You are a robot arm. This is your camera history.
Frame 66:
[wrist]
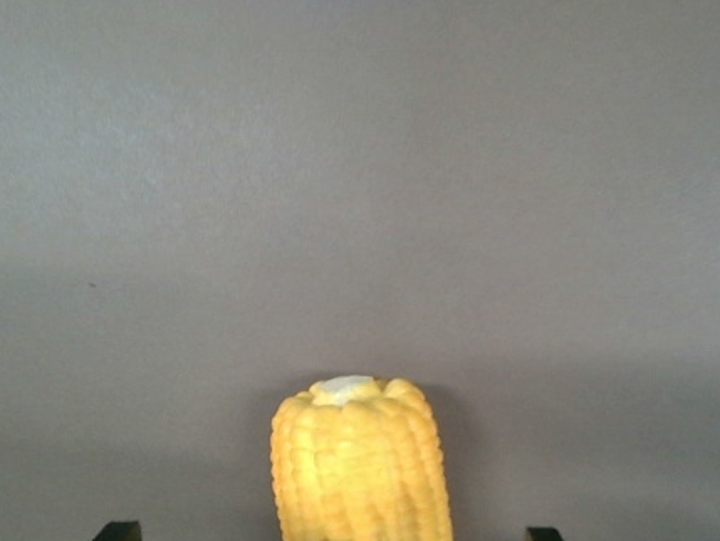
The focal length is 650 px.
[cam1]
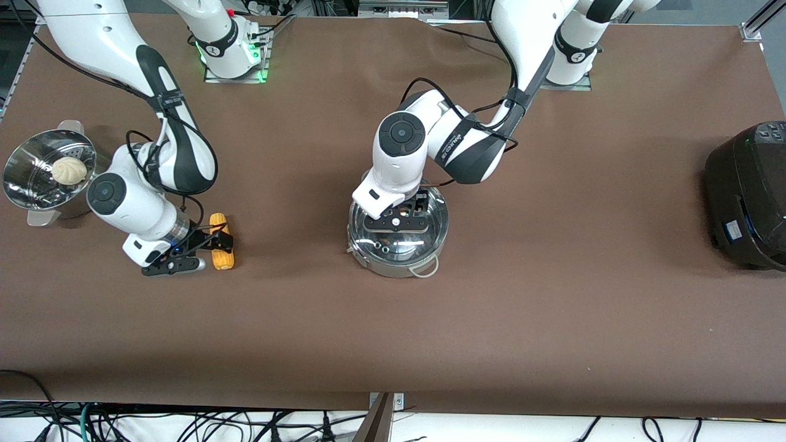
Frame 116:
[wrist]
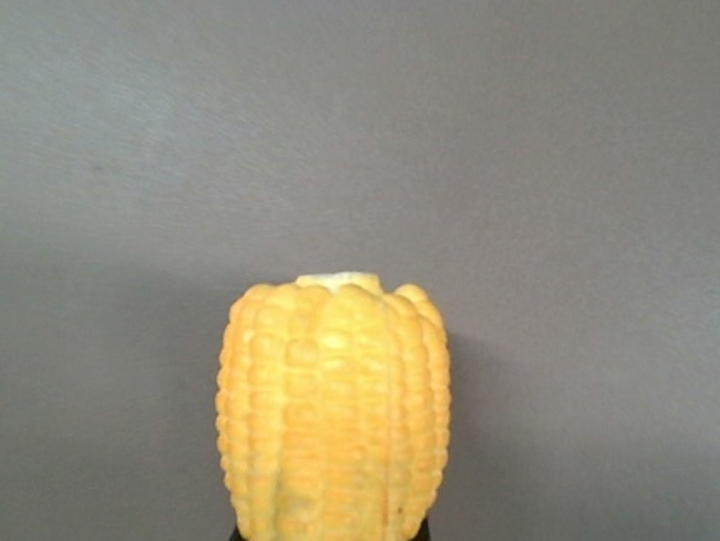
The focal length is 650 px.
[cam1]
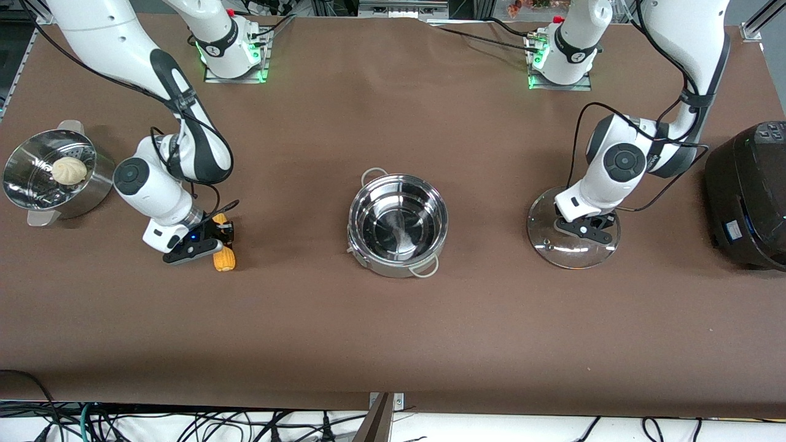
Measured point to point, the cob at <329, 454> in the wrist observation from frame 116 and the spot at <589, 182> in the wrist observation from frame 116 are 0.114 m apart.
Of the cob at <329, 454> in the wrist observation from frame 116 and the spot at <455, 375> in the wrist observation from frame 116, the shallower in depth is the cob at <329, 454> in the wrist observation from frame 116.
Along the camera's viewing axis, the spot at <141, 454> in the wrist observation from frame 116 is 0.190 m out.
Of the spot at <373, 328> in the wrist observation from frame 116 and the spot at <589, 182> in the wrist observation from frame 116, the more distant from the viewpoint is the spot at <589, 182> in the wrist observation from frame 116.
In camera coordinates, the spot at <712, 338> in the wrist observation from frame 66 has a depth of 0.208 m.
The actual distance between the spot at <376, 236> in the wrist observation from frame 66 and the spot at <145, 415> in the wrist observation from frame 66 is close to 0.103 m.
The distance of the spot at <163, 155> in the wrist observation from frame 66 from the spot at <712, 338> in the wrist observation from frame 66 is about 0.194 m.
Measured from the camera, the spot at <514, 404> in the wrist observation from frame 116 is 0.184 m away.
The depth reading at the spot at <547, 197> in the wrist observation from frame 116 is 0.186 m.
